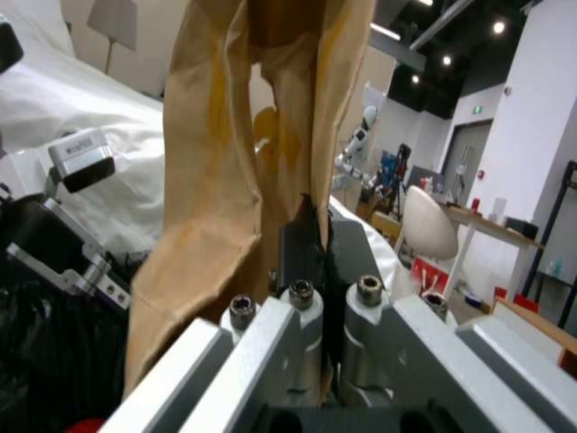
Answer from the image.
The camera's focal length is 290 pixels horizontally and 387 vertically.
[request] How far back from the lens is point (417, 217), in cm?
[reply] 289.1 centimetres
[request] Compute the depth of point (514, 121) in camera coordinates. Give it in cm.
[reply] 379.4 centimetres
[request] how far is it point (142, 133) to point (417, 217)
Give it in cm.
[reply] 282.2 centimetres
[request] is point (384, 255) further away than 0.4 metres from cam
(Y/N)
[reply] Y
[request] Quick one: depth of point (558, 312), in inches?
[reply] 126.6 inches
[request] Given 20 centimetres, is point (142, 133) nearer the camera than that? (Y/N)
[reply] N
